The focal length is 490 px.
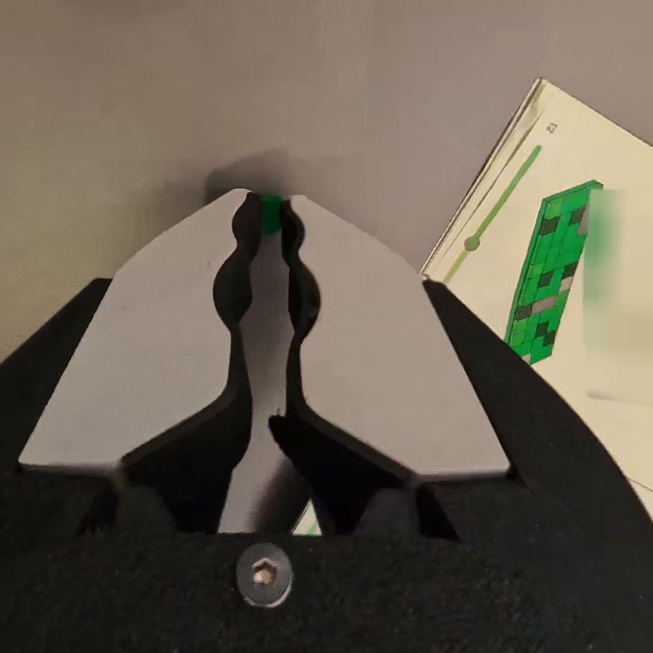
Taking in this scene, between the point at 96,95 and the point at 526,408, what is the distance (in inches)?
5.12

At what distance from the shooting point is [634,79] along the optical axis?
0.15m

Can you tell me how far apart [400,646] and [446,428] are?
0.03 metres

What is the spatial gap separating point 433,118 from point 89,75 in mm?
102

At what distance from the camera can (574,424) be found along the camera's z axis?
0.08 metres

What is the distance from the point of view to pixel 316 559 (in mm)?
56

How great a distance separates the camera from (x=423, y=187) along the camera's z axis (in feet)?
0.51

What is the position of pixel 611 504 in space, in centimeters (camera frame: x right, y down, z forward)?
(3.4, 2.0, 6.9)

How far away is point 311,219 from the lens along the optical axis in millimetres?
111

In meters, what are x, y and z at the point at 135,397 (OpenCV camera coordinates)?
(-0.028, 0.010, 0.072)

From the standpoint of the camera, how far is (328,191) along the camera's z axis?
0.489ft

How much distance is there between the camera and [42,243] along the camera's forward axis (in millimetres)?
139

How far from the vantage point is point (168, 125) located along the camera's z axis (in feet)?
0.43

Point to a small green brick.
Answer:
(272, 215)
